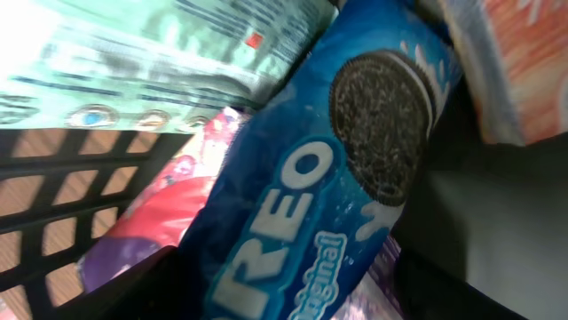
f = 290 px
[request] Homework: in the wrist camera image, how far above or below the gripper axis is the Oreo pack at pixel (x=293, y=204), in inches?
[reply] You need 1.0 in up.
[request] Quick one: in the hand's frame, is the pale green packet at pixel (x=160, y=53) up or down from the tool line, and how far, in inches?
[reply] Just 2.5 in up.
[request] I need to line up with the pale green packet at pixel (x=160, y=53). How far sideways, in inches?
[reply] Around 1.4 in left.
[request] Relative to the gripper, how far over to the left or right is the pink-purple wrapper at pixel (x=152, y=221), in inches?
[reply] Looks like 2.2 in left.
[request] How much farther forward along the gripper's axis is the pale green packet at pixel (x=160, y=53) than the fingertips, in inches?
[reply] It's 0.6 in.
